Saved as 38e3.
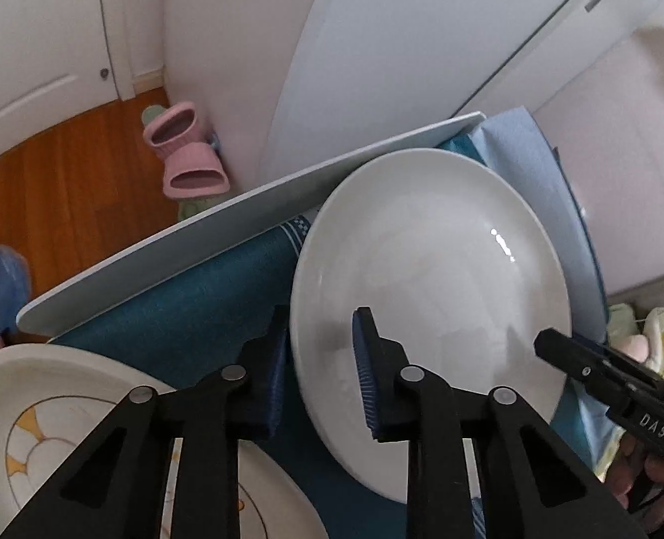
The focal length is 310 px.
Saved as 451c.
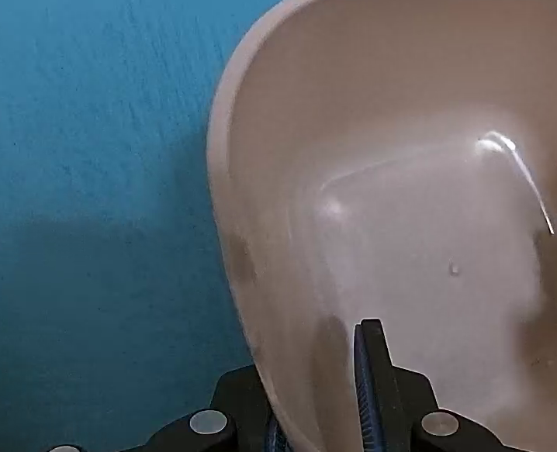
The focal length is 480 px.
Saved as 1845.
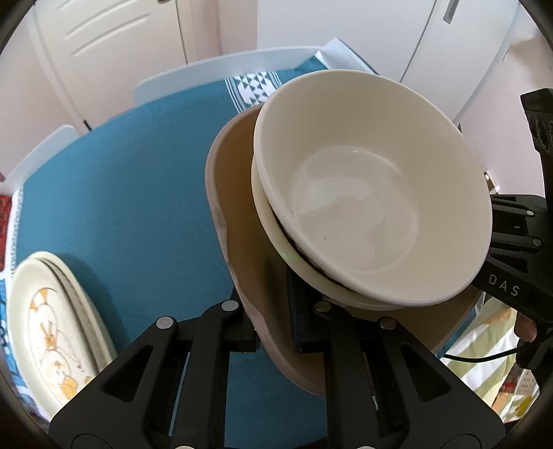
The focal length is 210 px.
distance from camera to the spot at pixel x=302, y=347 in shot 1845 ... 2.6 in.
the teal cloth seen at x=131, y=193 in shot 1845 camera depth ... 7.5 in.
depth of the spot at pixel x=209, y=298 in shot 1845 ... 6.1 in.
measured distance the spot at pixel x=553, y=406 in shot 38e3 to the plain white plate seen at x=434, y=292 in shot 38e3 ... 4.4 in.
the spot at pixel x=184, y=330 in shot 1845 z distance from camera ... 2.7 in.
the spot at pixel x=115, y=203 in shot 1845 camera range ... 7.3 in.
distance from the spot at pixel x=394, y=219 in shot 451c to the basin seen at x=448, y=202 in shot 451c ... 0.9 in.
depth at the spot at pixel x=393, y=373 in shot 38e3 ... 3.2 in.
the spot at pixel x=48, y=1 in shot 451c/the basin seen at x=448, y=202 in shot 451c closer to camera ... The basin seen at x=448, y=202 in shot 451c.
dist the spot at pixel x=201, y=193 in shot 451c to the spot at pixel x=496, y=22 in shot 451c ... 5.0 in.
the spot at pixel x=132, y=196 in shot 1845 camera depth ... 7.5 in.
